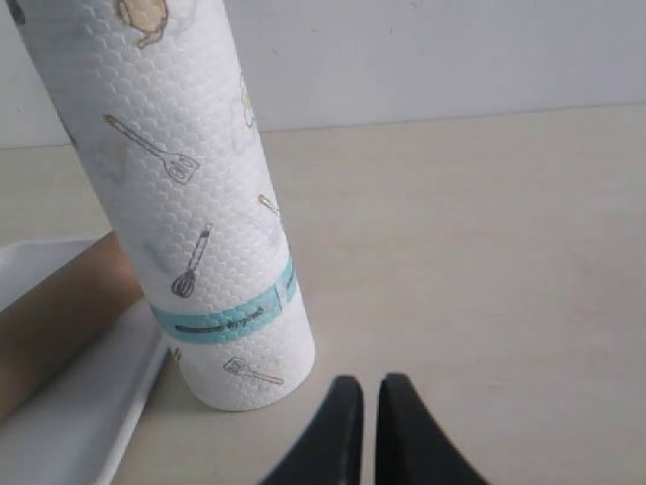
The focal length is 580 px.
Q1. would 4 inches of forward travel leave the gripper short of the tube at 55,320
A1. yes

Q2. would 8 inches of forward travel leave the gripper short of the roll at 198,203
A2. no

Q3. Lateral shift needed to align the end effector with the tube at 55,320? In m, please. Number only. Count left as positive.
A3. 0.20

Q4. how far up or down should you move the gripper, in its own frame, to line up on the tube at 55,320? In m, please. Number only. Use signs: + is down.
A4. 0.09

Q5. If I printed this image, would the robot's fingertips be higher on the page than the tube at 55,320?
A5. no

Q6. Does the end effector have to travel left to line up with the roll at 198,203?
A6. yes

